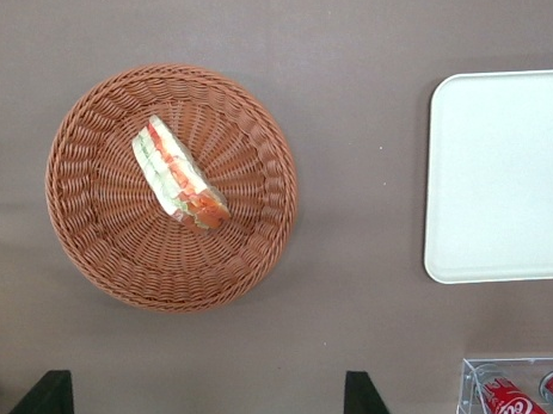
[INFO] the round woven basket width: 0.292 m
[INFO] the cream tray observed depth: 0.586 m
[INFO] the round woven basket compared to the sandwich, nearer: The sandwich
